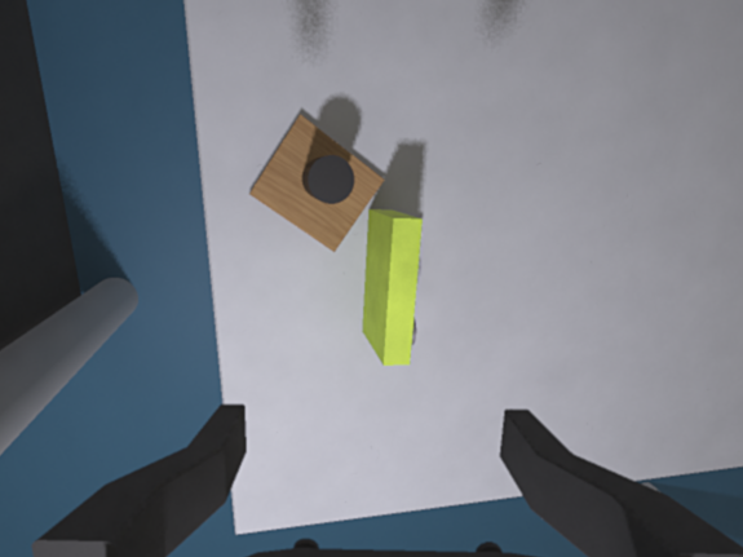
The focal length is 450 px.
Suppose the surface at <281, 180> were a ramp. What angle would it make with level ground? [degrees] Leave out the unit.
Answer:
0
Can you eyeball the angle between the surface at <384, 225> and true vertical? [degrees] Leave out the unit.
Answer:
0
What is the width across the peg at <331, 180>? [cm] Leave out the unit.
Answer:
3
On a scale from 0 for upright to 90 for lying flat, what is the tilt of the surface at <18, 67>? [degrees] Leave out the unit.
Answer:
0
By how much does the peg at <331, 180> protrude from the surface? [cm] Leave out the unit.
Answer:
6
